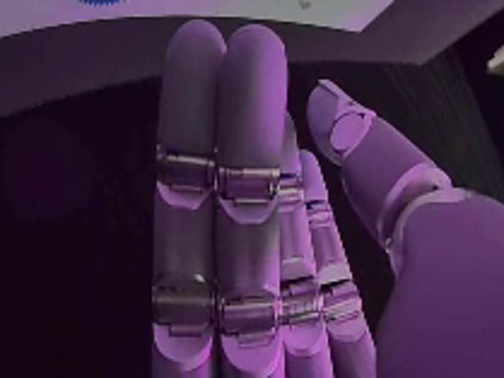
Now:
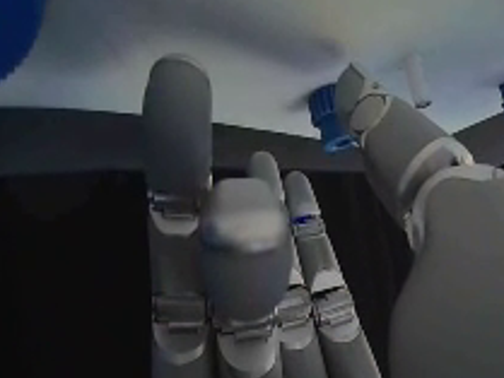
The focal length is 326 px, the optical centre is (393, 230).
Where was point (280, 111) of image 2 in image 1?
[267, 1]
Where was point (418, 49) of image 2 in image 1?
out of view
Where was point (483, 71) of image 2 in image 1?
out of view
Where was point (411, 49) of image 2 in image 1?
out of view
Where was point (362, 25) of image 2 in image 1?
out of view
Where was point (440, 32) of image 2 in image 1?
out of view
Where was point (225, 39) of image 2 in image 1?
out of view
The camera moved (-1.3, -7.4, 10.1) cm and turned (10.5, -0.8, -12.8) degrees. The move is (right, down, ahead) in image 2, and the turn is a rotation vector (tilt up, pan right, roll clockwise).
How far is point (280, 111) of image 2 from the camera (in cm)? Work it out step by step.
Same point in image 1: (267, 1)
Lens distortion: too large to triangulate
Estimated depth ~ 14.3 cm
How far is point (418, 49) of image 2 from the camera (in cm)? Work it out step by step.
Same point in image 1: out of view, so can't triangulate
Estimated depth ~ 13.0 cm
